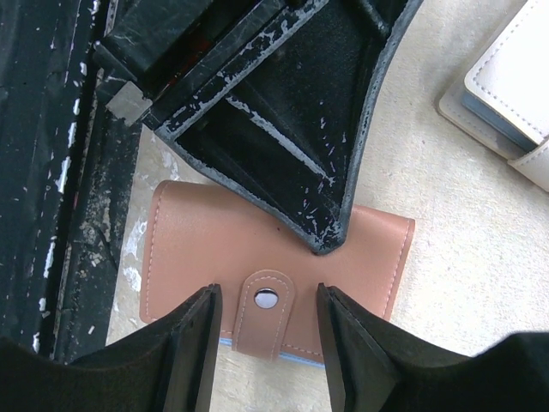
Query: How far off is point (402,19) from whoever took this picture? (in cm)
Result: The depth is 8.9 cm.
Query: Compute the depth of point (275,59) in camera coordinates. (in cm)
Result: Approximately 10.1 cm.
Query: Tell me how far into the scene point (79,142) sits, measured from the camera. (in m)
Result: Its depth is about 0.199 m.
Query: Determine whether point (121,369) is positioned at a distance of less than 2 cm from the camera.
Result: no
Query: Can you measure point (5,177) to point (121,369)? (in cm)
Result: Around 19.1 cm.
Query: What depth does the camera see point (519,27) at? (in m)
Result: Estimated at 0.149 m.
